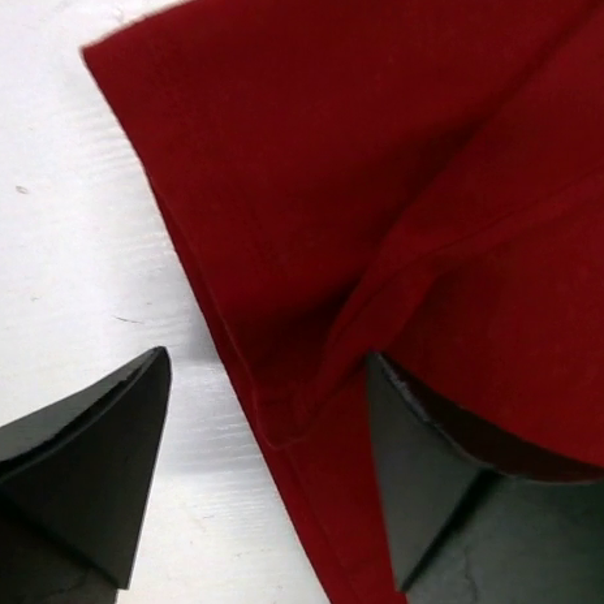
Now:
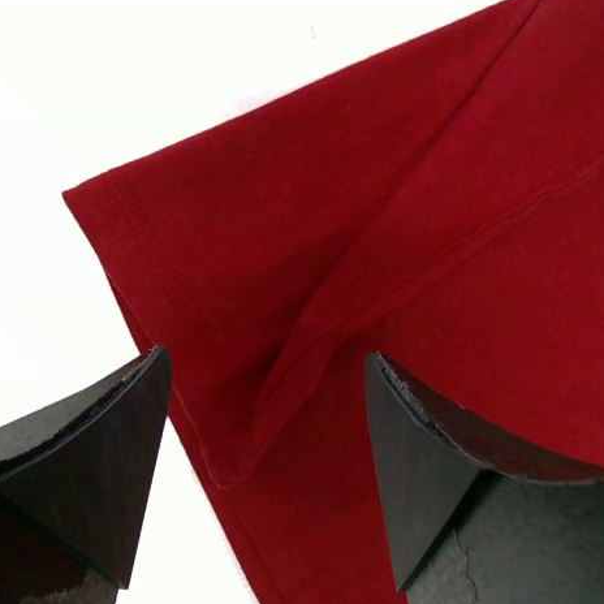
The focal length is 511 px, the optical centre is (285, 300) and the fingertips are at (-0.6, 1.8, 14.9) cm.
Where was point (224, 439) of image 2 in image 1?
[282, 386]
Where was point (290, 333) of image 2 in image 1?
[376, 259]
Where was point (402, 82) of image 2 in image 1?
out of view
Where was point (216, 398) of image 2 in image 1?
[276, 336]
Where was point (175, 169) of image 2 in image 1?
[234, 19]
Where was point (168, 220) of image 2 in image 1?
[223, 94]
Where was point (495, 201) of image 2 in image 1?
out of view
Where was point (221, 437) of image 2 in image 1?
[279, 384]
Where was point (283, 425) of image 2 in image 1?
[357, 375]
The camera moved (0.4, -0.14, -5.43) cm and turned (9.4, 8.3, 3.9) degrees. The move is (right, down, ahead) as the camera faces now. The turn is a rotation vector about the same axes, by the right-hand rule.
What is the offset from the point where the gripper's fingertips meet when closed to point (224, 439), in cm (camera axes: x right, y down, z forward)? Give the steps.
Match in image 1: (282, 386)
Lens distortion: small
Corrected for the turn = (282, 386) rotated by (-9.4, -8.3, -3.9) degrees = (215, 480)
Parallax in y = 480 - 439 = 41 px
Pixels from centre = 480 - 300 = 180 px
Depth = (focal length * move down - pixels from centre * move ahead) / parallax = (511 * (-0.14) - 180 * (-5.43)) / 41 = (-71.54 - (-977.4)) / 41 = 905.86 / 41 = 22.1 cm
Right of the camera = (x - centre x) * depth / focal length = (224 - 285) * 22.1 / 511 = -2.6 cm
Down from the camera = (y - centre y) * depth / focal length = (439 - 300) * 22.1 / 511 = 6.0 cm
From the fingertips = (right, down, depth) - fingertips = (-2.6, 6.0, 22.1) - (-0.6, 1.8, 14.9) = (-2.0, 4.2, 7.2) cm
Between the fingers? no
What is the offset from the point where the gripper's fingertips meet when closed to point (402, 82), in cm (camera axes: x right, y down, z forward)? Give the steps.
Match in image 1: out of view, so can't triangulate
Depth by eye ~ 20.4 cm
Right of the camera = (x - centre x) * depth / focal length = (402 - 285) * 20.4 / 511 = 4.7 cm
Down from the camera = (y - centre y) * depth / focal length = (82 - 300) * 20.4 / 511 = -8.7 cm
From the fingertips = (right, down, depth) - fingertips = (4.7, -8.7, 20.4) - (-0.6, 1.8, 14.9) = (5.3, -10.5, 5.5) cm
Between the fingers? no
